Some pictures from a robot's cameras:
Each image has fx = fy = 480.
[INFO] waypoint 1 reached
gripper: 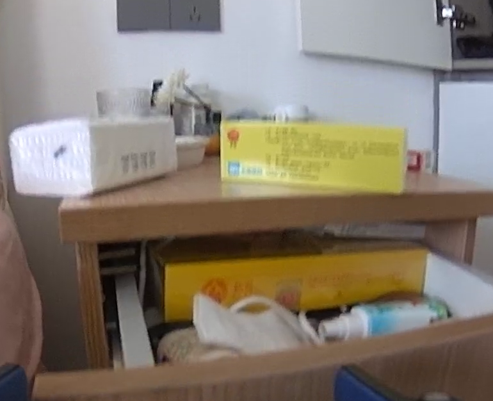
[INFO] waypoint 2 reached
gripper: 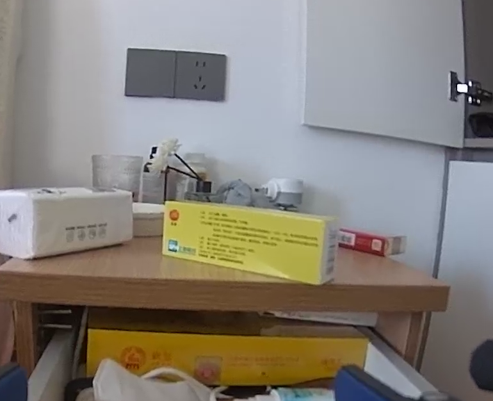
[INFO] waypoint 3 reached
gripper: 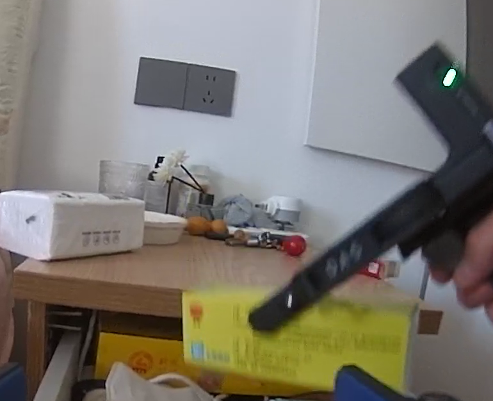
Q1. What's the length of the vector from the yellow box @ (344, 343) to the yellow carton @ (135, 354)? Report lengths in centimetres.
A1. It comes to 21.7 cm.

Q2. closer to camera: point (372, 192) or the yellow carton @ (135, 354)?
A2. Pretty sure it's the yellow carton @ (135, 354).

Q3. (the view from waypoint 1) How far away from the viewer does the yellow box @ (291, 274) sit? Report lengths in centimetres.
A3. 39.7 cm or so.

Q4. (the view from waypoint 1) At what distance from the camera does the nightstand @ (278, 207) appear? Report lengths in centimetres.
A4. 34.7 cm from the camera.

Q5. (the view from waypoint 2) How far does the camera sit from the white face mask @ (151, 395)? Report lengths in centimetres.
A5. Its depth is about 35.1 cm.

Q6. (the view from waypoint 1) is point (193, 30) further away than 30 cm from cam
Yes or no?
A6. Yes

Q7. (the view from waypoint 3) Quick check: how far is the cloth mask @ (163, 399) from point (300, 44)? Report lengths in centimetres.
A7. Around 69.4 cm, point to point.

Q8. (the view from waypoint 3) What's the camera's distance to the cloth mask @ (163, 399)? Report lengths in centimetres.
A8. Somewhere near 37.0 cm.

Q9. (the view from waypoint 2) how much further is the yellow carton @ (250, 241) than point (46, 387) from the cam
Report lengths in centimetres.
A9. It's 9.5 cm deeper.

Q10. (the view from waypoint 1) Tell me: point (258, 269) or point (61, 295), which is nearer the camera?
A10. Pretty sure it's point (258, 269).

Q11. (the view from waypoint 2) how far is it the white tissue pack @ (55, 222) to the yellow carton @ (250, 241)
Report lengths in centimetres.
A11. About 17.2 cm apart.

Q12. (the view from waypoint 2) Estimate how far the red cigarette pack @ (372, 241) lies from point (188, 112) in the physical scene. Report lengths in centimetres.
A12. The distance is about 40.8 cm.

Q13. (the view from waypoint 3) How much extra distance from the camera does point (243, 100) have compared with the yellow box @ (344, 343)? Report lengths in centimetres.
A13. That's about 59.0 cm.

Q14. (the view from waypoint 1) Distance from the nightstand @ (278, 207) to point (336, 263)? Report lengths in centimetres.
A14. That's roughly 10.0 cm.

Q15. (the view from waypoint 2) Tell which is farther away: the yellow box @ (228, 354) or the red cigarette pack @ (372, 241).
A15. the red cigarette pack

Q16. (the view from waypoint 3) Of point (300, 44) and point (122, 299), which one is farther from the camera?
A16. My answer is point (300, 44).

